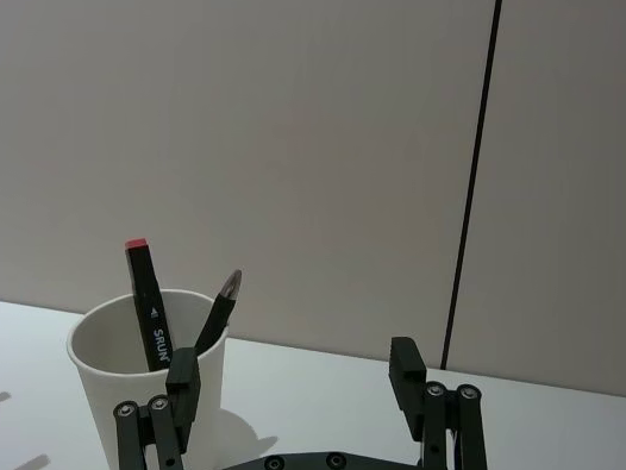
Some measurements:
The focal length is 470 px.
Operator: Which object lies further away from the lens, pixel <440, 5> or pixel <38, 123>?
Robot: pixel <38, 123>
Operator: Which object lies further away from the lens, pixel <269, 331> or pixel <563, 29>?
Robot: pixel <269, 331>
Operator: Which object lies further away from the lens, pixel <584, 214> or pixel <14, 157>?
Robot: pixel <14, 157>
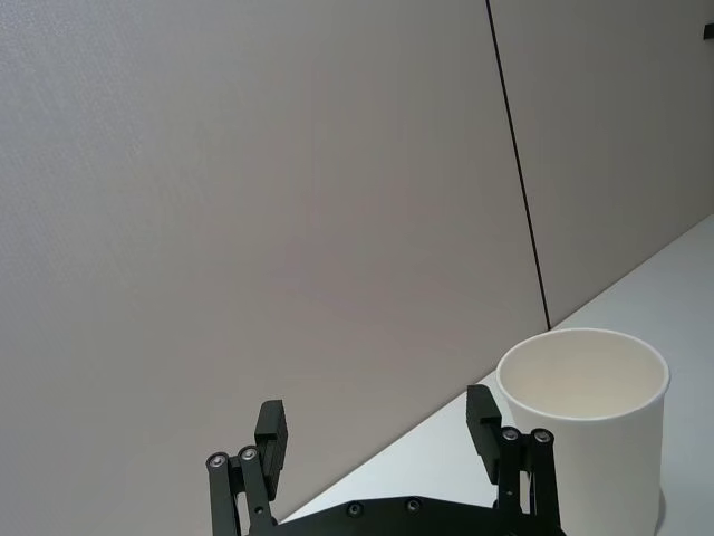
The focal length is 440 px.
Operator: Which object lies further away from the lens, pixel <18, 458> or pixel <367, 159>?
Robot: pixel <367, 159>
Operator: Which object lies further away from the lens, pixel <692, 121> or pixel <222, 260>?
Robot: pixel <692, 121>
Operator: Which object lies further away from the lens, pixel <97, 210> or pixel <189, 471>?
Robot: pixel <189, 471>
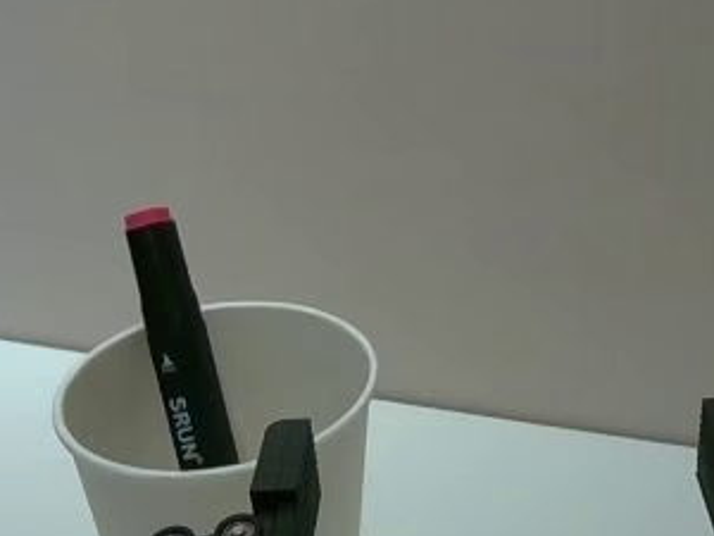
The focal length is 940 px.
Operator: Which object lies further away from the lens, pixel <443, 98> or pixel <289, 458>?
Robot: pixel <443, 98>
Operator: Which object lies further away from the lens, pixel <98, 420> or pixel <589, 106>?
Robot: pixel <589, 106>
